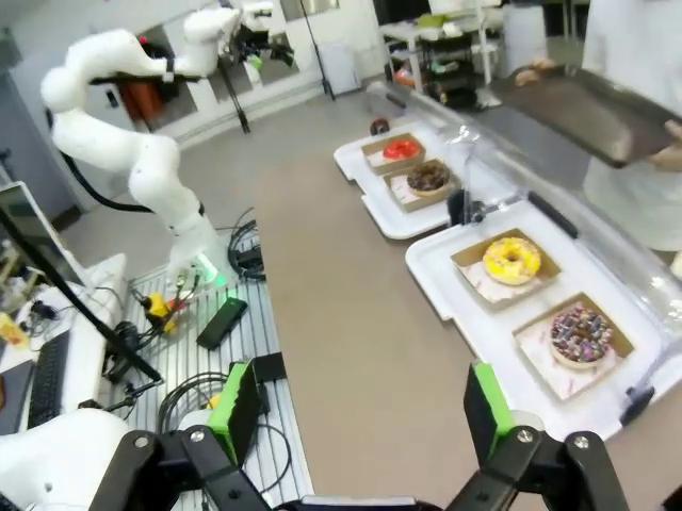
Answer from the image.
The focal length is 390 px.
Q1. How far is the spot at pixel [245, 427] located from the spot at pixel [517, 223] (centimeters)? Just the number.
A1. 68.7

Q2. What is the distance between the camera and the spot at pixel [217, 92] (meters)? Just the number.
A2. 3.820

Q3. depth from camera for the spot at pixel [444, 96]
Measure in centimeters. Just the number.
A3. 295.2

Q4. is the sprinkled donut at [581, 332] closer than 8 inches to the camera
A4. No.

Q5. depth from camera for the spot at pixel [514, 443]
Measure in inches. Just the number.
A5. 3.4

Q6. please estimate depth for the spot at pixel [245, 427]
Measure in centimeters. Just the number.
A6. 11.9

